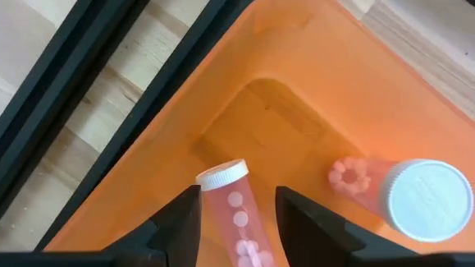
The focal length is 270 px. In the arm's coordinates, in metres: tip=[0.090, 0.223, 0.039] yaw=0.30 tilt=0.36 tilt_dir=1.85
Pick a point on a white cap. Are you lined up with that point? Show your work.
White cap: pixel (427, 192)
Spot straight below the gripper: (236, 192)
Error right in the image ≈ 0.055 m
Error up in the image ≈ 0.006 m
Image right, in the arm's axes = (cos(yaw), sin(yaw)) = (cos(0.30), sin(0.30)) = (0.955, 0.296)
Image up, in the arm's axes = (-sin(yaw), cos(yaw)) = (-0.296, 0.955)
Move = error right × image right + error up × image up = 0.055 × (0.955, 0.296) + 0.006 × (-0.296, 0.955) = (0.051, 0.022) m
Target = tip + move = (0.090, 0.223) + (0.051, 0.022) = (0.141, 0.245) m
Distance to move = √(0.051² + 0.022²) = 0.056 m
Lined up (within 0.02 m)? 0.056 ≥ 0.02, so no
